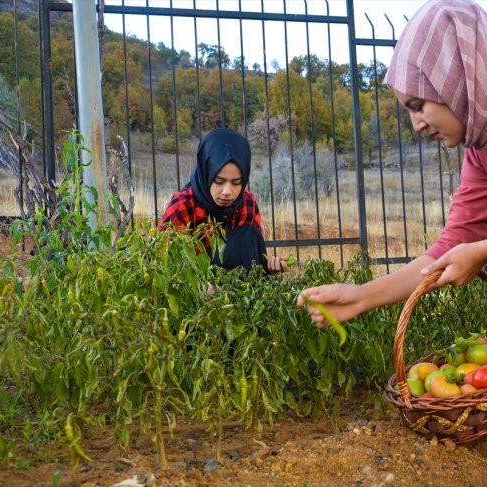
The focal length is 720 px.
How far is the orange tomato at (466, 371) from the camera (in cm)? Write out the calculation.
Opposite edges: (457, 379), (473, 363)
Actual size ≈ 7.0 cm
Apparent size = sqrt((473 - 457)^2 + (379 - 363)^2) = 23 px
Depth = focal length * actual size / apparent size = 720 * 7.0 / 23 = 219.1 cm
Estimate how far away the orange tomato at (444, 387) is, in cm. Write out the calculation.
Opposite edges: (428, 389), (460, 389)
Actual size ≈ 9.6 cm
Apparent size = 460 - 428 = 32 px
Depth = focal length * actual size / apparent size = 720 * 9.6 / 32 = 216.0 cm
